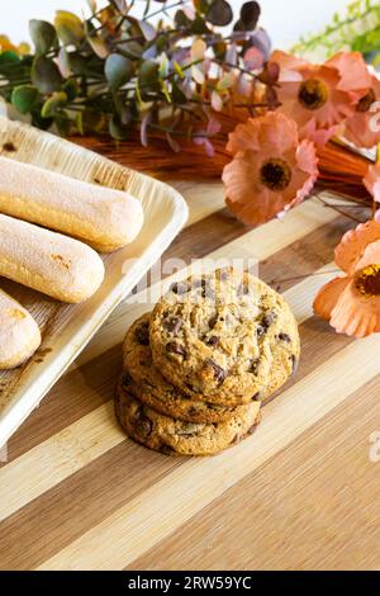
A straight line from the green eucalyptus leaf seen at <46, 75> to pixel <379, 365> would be 235mm long.
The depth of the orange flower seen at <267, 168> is 557mm.
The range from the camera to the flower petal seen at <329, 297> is 509mm.
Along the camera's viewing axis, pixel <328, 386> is 498mm out.
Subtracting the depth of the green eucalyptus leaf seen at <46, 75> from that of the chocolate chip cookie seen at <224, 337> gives -124mm.
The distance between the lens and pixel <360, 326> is 508mm.
